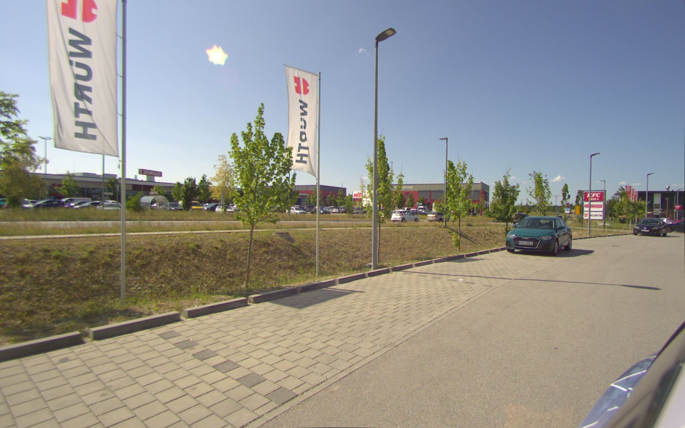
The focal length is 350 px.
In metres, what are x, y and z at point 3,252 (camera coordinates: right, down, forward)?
(-8.50, 1.05, 9.01)

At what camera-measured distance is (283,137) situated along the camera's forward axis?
1118 cm

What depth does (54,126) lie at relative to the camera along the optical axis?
844cm

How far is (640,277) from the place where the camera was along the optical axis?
8.39 m

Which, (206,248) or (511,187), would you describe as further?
(511,187)

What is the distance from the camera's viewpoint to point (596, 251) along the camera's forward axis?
46.5 ft

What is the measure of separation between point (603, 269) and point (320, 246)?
10.7m

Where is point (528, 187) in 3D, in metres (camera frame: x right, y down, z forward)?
(17.12, -1.90, 31.82)

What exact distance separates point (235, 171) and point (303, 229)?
335 inches

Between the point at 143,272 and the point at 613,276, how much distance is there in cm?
1265

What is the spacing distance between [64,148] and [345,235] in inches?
522

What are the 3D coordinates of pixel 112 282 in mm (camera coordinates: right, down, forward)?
(-6300, 1947, 9914)

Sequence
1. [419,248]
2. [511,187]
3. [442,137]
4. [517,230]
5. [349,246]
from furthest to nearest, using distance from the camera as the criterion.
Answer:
[442,137], [511,187], [419,248], [349,246], [517,230]

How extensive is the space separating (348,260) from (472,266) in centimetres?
750

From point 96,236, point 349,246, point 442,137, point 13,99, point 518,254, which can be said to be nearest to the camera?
point 13,99

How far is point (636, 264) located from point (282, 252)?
38.8 feet

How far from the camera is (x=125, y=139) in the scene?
888 cm

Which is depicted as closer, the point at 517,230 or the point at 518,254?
the point at 518,254

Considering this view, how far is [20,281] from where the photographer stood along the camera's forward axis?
8.49m

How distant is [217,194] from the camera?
1600 inches

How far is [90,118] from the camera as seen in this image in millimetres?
8649

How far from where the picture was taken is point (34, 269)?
8.89 meters

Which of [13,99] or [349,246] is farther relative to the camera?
[349,246]
